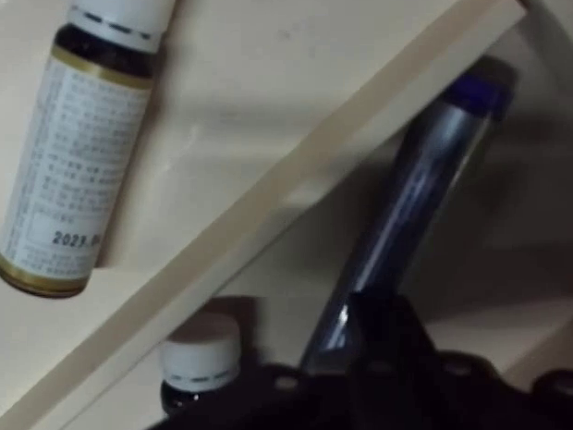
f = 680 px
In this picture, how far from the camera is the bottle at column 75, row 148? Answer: 0.153 m
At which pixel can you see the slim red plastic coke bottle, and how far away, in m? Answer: slim red plastic coke bottle not found
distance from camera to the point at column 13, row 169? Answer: 0.175 m
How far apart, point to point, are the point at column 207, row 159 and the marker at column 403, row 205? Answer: 0.051 m
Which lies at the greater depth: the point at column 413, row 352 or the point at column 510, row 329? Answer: the point at column 510, row 329
